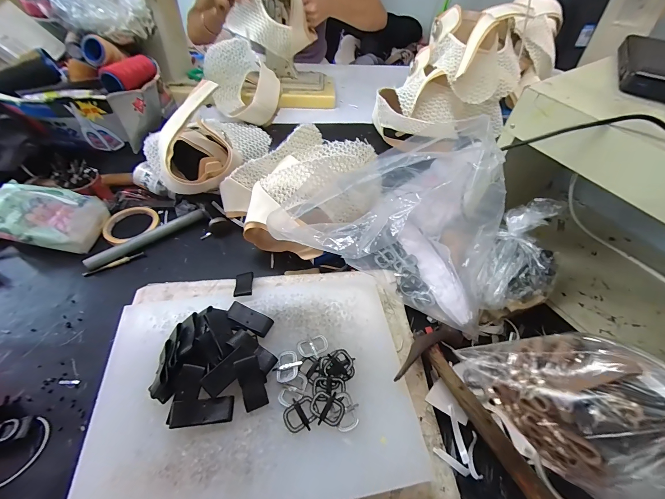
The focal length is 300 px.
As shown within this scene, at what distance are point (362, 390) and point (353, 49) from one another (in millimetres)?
2012

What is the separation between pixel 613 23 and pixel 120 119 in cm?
114.8

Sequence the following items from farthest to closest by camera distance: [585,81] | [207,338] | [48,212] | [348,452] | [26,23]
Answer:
1. [26,23]
2. [48,212]
3. [585,81]
4. [207,338]
5. [348,452]

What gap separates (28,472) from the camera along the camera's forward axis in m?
0.335

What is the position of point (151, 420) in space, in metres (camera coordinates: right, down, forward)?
(-0.200, 0.189, 0.327)

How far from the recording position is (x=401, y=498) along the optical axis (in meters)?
0.310

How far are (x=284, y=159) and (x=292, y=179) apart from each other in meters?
0.057

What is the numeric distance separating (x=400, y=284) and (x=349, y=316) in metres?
0.110

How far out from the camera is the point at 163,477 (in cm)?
29.8

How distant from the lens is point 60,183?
52.0cm

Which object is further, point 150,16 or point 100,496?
point 150,16

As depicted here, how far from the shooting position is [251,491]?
11.74 inches

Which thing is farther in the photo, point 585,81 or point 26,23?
point 26,23

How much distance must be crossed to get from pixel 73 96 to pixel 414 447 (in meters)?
0.722

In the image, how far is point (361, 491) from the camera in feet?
1.010

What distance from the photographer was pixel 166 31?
69.9cm

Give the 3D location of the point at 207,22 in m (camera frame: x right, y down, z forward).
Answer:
(-0.350, -0.634, 0.831)

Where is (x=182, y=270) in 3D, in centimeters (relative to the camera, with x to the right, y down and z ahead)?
(-26.6, 3.7, 52.9)

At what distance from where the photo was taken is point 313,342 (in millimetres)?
389

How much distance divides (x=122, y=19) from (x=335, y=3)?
516 millimetres

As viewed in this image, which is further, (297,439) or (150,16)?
(150,16)

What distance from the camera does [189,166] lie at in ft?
2.096

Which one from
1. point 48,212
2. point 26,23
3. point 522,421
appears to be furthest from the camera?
point 26,23
